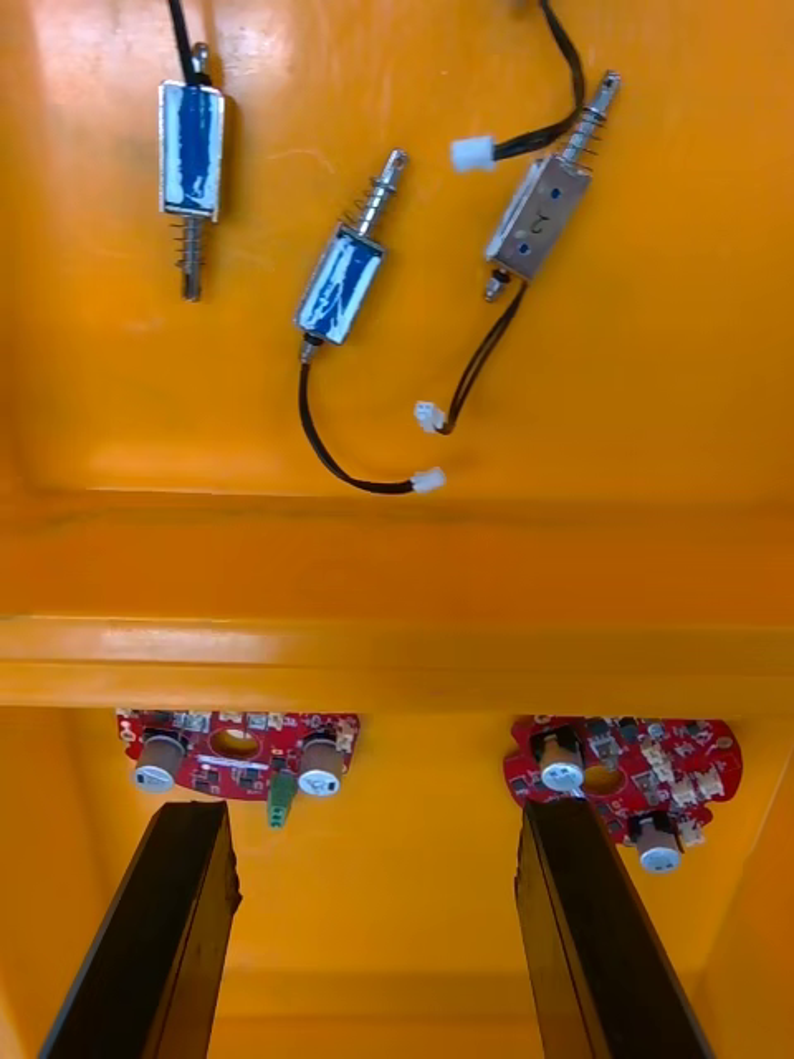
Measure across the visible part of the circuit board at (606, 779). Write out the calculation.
True size ~ 9.1 cm
Opposite edges: (504, 777), (738, 782)
Size in pixels = sqrt((738 - 504)**2 + (782 - 777)**2) = 234 px
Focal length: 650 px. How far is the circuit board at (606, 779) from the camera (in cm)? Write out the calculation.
Distance from the camera = focal length * true size / size in pixels = 650 * 9.1 / 234 = 25.3 cm
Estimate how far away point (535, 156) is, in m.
0.18
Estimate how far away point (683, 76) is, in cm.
17.0
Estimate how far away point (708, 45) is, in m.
0.17
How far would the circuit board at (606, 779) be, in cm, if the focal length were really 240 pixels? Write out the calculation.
Distance from the camera = focal length * true size / size in pixels = 240 * 9.1 / 234 = 9.3 cm
